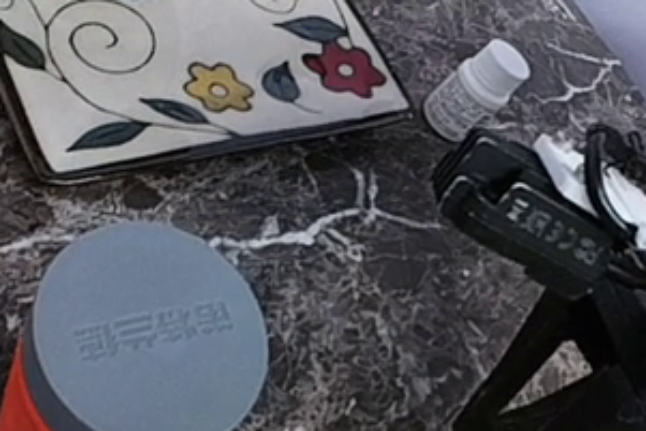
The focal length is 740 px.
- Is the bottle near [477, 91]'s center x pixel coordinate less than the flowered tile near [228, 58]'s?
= no
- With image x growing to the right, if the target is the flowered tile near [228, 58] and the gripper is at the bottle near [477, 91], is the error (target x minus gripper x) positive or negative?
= negative
